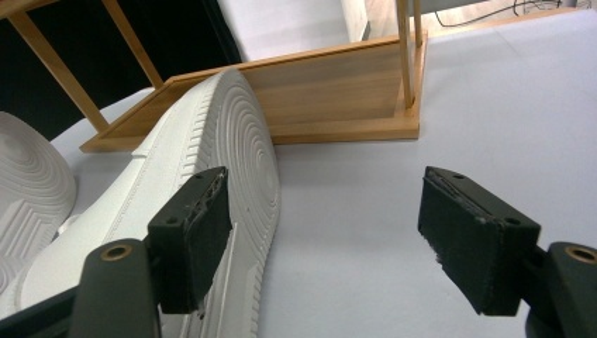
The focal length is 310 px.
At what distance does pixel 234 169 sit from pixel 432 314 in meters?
0.125

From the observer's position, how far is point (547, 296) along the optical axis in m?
0.057

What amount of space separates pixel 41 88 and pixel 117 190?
4.433 ft

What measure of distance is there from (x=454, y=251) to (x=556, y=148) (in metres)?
0.184

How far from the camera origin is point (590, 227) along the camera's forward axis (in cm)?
15.9

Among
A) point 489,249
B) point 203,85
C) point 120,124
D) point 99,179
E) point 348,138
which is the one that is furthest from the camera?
point 120,124

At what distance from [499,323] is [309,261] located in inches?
4.02

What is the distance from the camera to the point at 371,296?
0.166 meters

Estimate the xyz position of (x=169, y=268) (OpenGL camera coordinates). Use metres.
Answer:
(-0.028, -0.022, -0.067)

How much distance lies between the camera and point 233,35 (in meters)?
1.847

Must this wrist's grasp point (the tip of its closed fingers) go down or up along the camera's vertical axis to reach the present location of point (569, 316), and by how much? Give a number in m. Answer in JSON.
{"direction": "down", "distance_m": 0.018}

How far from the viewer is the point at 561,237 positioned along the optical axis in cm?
16.0

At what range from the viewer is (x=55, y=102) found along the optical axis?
1169mm

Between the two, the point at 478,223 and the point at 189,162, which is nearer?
the point at 478,223

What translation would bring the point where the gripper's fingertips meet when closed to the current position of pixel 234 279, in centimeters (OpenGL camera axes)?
(-3.9, -4.7, -3.4)

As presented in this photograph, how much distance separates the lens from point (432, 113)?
0.272 metres

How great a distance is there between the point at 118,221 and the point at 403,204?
16.6 cm

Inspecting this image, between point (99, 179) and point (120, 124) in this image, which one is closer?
point (99, 179)

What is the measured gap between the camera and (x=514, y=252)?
6.4 cm

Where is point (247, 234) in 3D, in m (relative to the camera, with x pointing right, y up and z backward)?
(-0.028, -0.036, -0.168)

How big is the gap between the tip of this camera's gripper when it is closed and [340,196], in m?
0.120

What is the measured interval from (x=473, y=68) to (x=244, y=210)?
28.1 centimetres

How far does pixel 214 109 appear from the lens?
0.162m

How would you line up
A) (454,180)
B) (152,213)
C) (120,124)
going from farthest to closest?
(120,124) → (152,213) → (454,180)

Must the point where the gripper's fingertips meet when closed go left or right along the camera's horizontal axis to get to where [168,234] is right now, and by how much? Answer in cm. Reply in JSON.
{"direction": "left", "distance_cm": 3.7}

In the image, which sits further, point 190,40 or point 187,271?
point 190,40

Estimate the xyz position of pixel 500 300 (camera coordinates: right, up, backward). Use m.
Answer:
(0.045, -0.030, -0.068)
